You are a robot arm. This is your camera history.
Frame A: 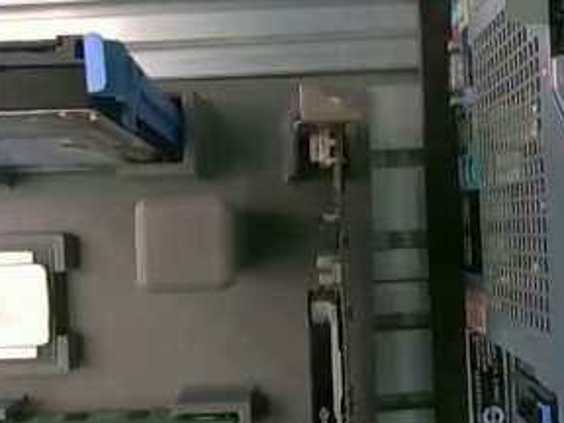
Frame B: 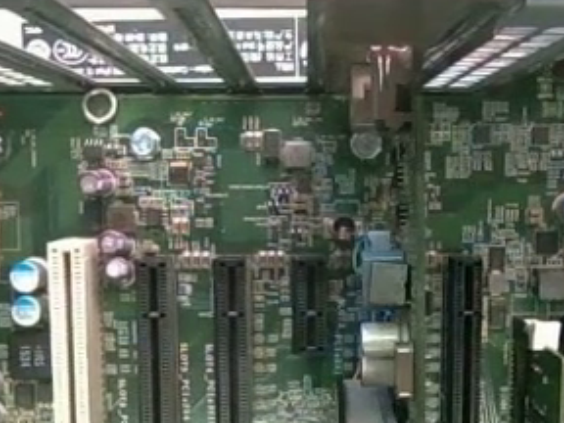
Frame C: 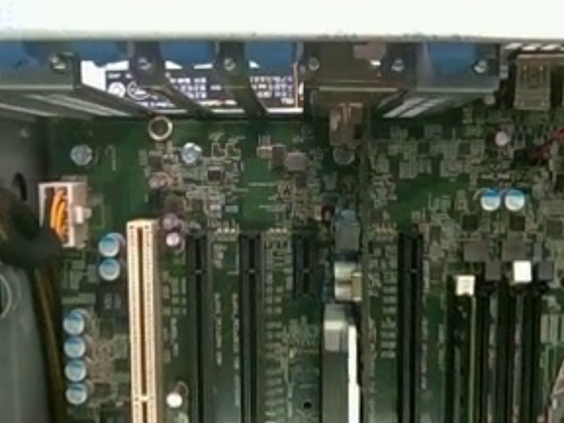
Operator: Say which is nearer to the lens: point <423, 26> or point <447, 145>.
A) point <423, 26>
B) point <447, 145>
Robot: A) point <423, 26>
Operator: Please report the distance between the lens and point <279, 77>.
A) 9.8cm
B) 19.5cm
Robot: B) 19.5cm
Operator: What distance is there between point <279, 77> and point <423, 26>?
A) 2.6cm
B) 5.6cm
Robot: B) 5.6cm
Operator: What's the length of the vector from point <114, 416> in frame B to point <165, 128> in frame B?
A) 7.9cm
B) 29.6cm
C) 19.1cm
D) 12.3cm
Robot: A) 7.9cm
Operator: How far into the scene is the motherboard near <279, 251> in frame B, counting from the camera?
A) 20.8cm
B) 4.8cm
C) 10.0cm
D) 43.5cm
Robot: A) 20.8cm
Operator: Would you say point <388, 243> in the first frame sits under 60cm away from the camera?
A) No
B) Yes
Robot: B) Yes
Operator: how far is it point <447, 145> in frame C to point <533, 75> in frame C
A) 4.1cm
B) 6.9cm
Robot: A) 4.1cm
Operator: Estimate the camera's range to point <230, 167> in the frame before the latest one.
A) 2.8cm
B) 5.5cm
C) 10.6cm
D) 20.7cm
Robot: D) 20.7cm
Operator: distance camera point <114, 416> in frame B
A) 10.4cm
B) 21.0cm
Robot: B) 21.0cm
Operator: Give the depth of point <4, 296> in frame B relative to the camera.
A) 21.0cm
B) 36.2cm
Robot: A) 21.0cm
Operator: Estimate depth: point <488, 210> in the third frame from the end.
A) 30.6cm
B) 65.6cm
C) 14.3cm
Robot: A) 30.6cm
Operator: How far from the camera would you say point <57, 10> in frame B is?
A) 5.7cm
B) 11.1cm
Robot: B) 11.1cm
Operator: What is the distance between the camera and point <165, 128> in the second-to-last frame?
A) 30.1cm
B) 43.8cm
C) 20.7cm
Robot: C) 20.7cm
